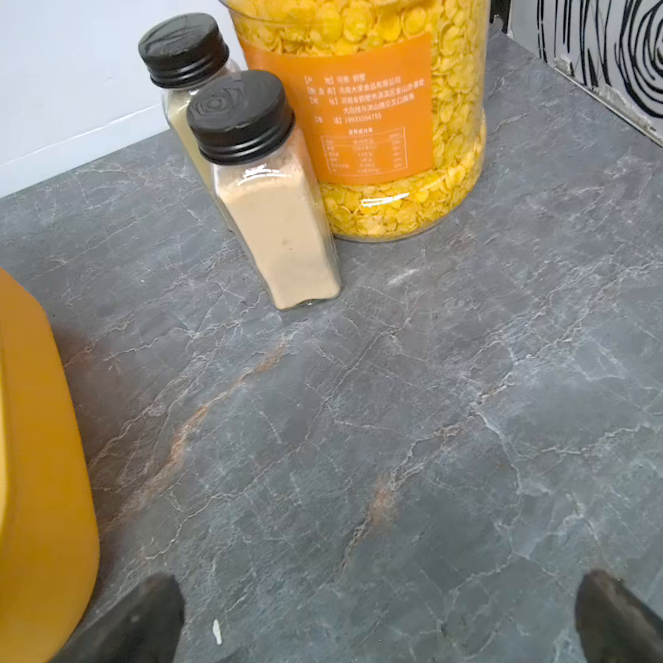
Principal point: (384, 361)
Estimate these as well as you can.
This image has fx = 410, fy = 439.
If the gripper's fingertips are the origin and the axes are the camera's (x right, y down, z forward), what are the jar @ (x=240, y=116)'s coordinates in millimeters?
(-55, -140, 65)
